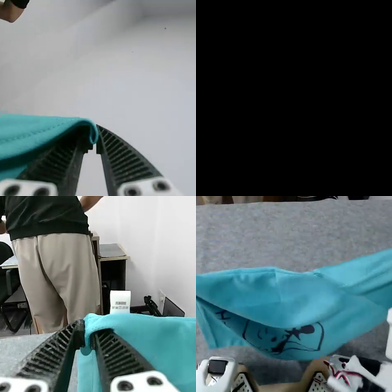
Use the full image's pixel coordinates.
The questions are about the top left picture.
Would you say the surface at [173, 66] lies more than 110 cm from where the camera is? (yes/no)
No.
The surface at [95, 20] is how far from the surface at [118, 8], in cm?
18.1 cm.
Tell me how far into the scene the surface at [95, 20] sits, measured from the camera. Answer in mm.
1169 mm.
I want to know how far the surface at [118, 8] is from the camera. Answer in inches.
47.2 in.
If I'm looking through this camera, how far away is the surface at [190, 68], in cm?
64.0 cm.
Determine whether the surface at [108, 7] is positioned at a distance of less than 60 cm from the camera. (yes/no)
No.
